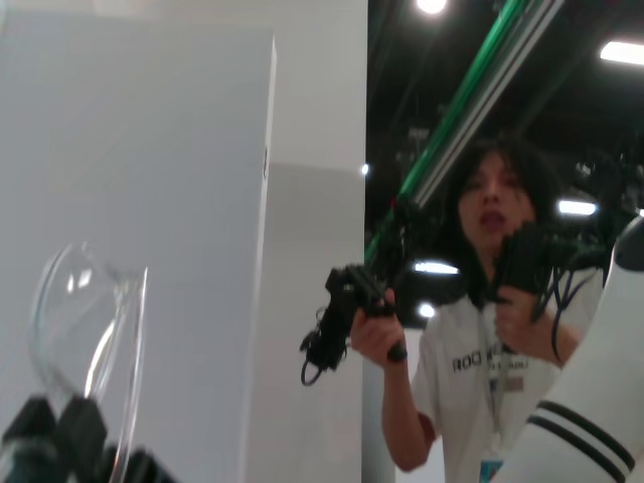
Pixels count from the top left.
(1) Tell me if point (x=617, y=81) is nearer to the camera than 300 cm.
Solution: No
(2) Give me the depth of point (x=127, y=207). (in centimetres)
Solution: 80.7 cm
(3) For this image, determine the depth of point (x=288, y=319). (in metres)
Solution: 1.930 m
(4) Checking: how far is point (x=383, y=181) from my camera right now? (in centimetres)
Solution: 617.5 cm
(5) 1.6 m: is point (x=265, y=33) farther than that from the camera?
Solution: No
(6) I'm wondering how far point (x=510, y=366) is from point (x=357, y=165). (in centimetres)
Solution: 127.9 cm
